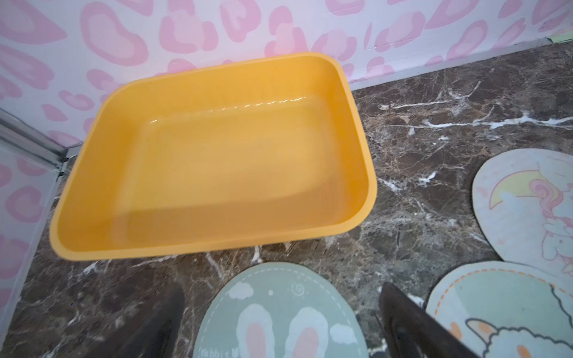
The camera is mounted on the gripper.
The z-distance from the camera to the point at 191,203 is 0.283 meters.
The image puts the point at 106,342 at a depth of 0.063 meters.
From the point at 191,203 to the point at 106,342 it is 0.232 meters.
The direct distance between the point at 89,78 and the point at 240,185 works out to 0.272 meters.
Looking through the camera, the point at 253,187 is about 0.281 meters away.
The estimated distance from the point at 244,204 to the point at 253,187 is 0.026 meters.
